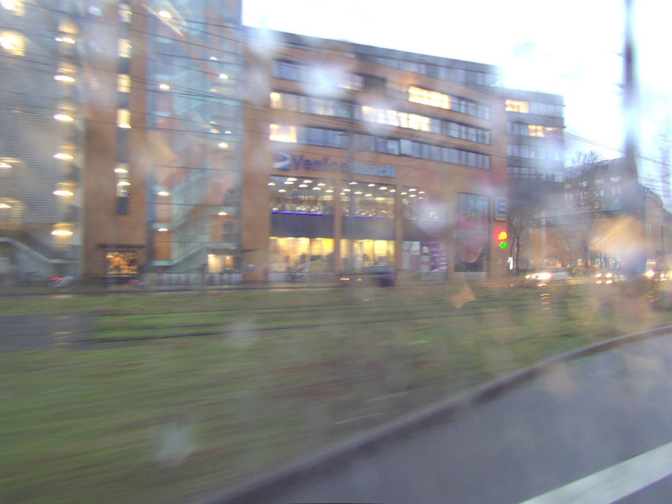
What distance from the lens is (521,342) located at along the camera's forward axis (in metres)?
7.10

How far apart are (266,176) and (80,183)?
16.6m

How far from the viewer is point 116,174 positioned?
43935mm

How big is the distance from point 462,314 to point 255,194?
32.4 m

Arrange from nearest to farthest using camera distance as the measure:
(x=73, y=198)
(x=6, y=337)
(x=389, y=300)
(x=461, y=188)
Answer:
(x=6, y=337) → (x=389, y=300) → (x=73, y=198) → (x=461, y=188)

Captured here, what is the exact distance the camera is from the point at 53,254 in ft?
109

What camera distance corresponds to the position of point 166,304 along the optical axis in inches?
589

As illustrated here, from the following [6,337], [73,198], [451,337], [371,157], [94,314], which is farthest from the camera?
[73,198]

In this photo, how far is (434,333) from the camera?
8.34 meters

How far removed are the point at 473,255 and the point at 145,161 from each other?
39163 millimetres

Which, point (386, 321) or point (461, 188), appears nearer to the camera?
point (386, 321)

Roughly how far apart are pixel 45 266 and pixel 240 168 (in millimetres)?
18370

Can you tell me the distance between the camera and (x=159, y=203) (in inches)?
1537

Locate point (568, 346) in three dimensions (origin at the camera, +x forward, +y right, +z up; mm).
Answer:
(6613, 3732, -1465)

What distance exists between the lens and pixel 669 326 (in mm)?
9256

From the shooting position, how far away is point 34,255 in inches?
1294

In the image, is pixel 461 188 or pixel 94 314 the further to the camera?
pixel 461 188

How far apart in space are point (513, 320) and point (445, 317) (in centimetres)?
201

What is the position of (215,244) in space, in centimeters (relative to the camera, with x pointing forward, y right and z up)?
(3696, -1073, 65)

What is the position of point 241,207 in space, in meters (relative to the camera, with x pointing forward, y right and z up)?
(41.14, -9.34, 4.23)

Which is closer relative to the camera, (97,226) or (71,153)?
(71,153)

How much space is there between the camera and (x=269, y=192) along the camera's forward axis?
42.3 m

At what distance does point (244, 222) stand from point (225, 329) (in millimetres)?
32466
